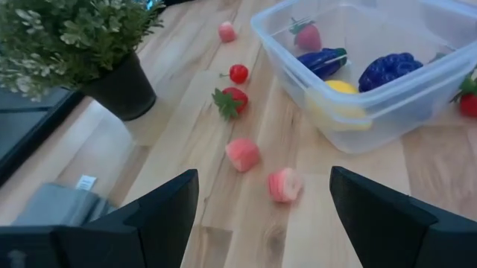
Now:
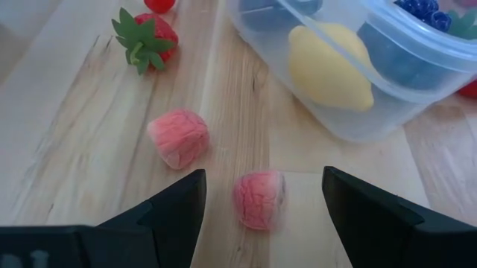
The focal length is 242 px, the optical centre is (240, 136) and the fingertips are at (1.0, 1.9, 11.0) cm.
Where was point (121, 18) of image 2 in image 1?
[215, 93]
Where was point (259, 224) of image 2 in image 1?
[279, 198]
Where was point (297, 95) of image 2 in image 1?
[317, 126]
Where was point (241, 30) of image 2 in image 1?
[286, 89]
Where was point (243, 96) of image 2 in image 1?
[284, 129]
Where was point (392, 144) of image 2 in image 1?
[389, 155]
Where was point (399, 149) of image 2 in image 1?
[395, 158]
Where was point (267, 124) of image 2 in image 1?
[297, 145]
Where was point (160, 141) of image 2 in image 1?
[231, 155]
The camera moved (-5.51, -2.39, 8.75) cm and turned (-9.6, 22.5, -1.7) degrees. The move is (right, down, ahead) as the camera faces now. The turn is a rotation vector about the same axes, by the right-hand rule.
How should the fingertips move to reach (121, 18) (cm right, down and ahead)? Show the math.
Match in image 1: (215, 93)
Lens distortion: small
With the camera's turn undone = (215, 93) rotated by (9.6, -22.5, 1.7) degrees = (107, 38)
Disparity in y = 38 - 18 = 20 px
Pixels from centre = 38 - 136 = -98 px
Depth = (focal length × move down - pixels from centre × move ahead) / disparity = (242 × (-2.39) - (-98) × 8.75) / 20 = (-578.38 - (-857.5)) / 20 = 279.12 / 20 = 14.0 cm
Right of the camera = (x - centre x) × depth / focal length = (121 - 240) × 14.0 / 242 = -6.9 cm
Down from the camera = (y - centre y) × depth / focal length = (18 - 136) × 14.0 / 242 = -6.8 cm
From the fingertips = (right, down, depth) - fingertips = (-6.9, -6.8, 14.0) - (1.0, 1.9, 11.0) = (-7.9, -8.7, 3.0) cm
If I closed now, would that point be between the fingertips? no
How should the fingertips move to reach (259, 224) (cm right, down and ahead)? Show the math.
Match in image 1: (279, 198)
Lens distortion: small
With the camera's turn undone = (279, 198) rotated by (9.6, -22.5, 1.7) degrees = (181, 156)
Disparity in x = 181 - 259 = -78 px
Pixels from centre = 181 - 240 = -59 px
Depth = (focal length × move right - pixels from centre × move ahead) / disparity = (242 × (-5.51) - (-59) × 8.75) / (-78) = (-1333.42 - (-516.25)) / (-78) = -817.17 / (-78) = 10.5 cm
Right of the camera = (x - centre x) × depth / focal length = (259 - 240) × 10.5 / 242 = 0.8 cm
Down from the camera = (y - centre y) × depth / focal length = (224 - 136) × 10.5 / 242 = 3.8 cm
From the fingertips = (right, down, depth) - fingertips = (0.8, 3.8, 10.5) - (1.0, 1.9, 11.0) = (-0.2, 1.9, -0.5) cm
If I closed now, would that point be between the fingertips? maybe
